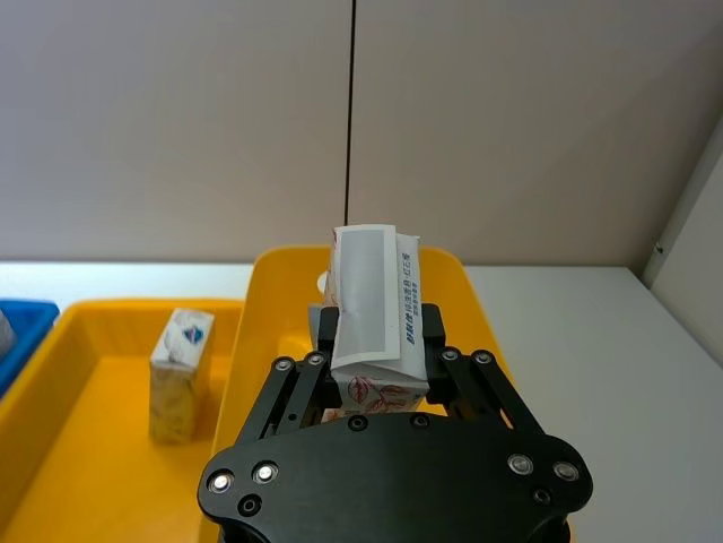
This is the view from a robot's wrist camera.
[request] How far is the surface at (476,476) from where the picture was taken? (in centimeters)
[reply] 10.2 cm
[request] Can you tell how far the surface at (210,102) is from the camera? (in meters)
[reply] 0.455 m
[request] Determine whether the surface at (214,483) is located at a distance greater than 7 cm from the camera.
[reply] yes
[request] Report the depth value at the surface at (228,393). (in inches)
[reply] 11.8 in
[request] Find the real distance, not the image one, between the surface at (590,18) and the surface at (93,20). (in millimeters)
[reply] 468 mm
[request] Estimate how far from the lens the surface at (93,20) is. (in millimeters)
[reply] 406 mm
